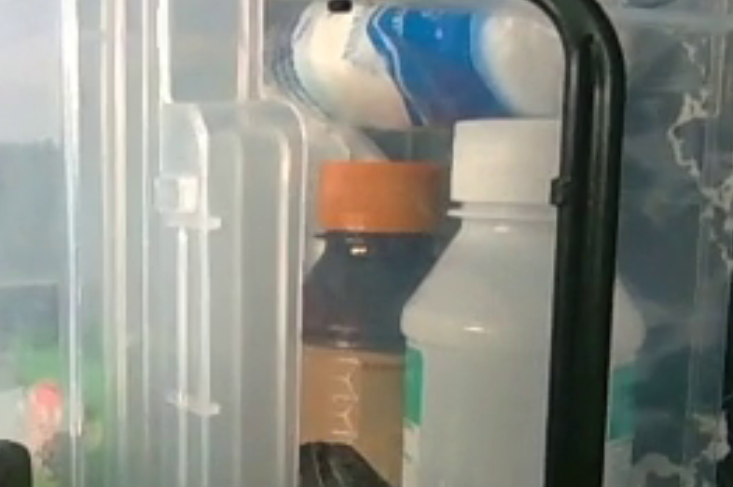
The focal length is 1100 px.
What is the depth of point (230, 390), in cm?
13.3
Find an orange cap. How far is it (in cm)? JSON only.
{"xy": [367, 194], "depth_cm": 19.0}
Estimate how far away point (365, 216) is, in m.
0.19
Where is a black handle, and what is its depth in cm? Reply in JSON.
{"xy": [586, 200], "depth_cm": 15.2}
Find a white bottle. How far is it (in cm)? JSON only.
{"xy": [479, 314], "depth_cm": 18.4}
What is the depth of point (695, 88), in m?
0.20
